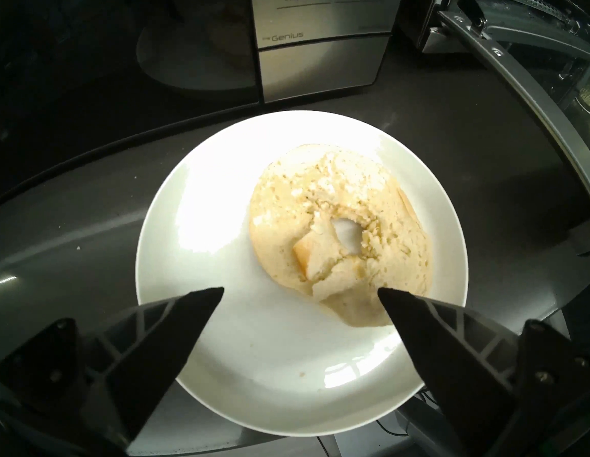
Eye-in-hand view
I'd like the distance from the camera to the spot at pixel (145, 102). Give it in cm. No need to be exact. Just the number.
14
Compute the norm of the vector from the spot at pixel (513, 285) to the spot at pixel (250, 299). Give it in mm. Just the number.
172
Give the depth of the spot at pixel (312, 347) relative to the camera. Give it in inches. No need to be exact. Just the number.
5
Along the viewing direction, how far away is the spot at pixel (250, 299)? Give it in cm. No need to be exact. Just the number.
14
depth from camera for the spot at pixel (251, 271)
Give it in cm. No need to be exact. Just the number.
14
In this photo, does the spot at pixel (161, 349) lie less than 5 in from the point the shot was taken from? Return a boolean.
true
